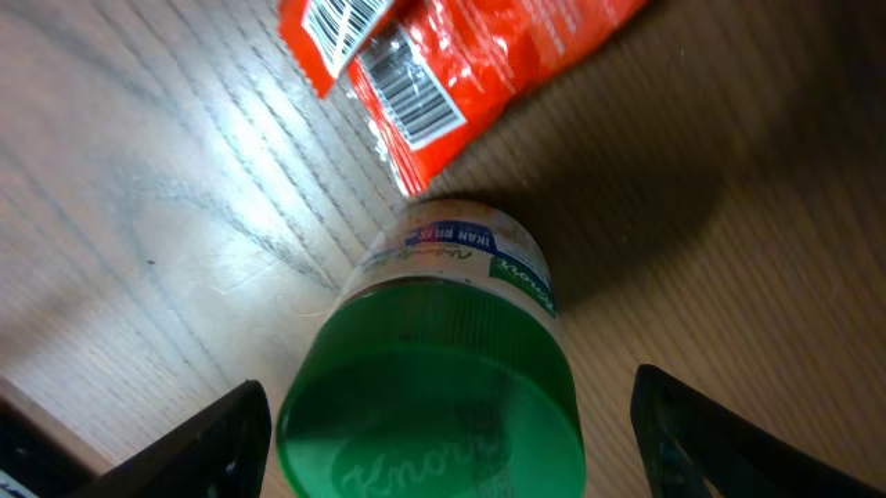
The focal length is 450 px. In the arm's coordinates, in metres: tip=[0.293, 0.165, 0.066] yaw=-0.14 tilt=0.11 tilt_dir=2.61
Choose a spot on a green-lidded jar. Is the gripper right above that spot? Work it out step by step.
Green-lidded jar: pixel (434, 346)
Where the gripper would land: (438, 411)
Gap right in the picture ≈ 0.000 m
Gap up in the picture ≈ 0.019 m
Picture right, in the arm's axes = (cos(yaw), sin(yaw)) = (cos(-0.14), sin(-0.14)) = (0.990, -0.140)
Picture up, in the arm's axes = (-sin(yaw), cos(yaw)) = (0.140, 0.990)
Move = gap right × picture right + gap up × picture up = 0.000 × (0.990, -0.140) + 0.019 × (0.140, 0.990) = (0.003, 0.019) m
Target = tip + move = (0.293, 0.165) + (0.003, 0.019) = (0.296, 0.184) m
Length of the move = √(0.003² + 0.019²) = 0.019 m
Lined up (within 0.02 m)? 0.019 < 0.02, so yes
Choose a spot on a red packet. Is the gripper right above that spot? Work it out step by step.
Red packet: pixel (456, 56)
Where the gripper would land: (438, 411)
Gap right in the picture ≈ 0.000 m
Gap up in the picture ≈ 0.071 m
Picture right, in the arm's axes = (cos(yaw), sin(yaw)) = (cos(-0.14), sin(-0.14)) = (0.990, -0.140)
Picture up, in the arm's axes = (-sin(yaw), cos(yaw)) = (0.140, 0.990)
Move = gap right × picture right + gap up × picture up = 0.000 × (0.990, -0.140) + 0.071 × (0.140, 0.990) = (0.010, 0.070) m
Target = tip + move = (0.293, 0.165) + (0.010, 0.070) = (0.303, 0.235) m
Length of the move = √(0.010² + 0.070²) = 0.071 m
Lined up (within 0.02 m)? 0.071 ≥ 0.02, so no
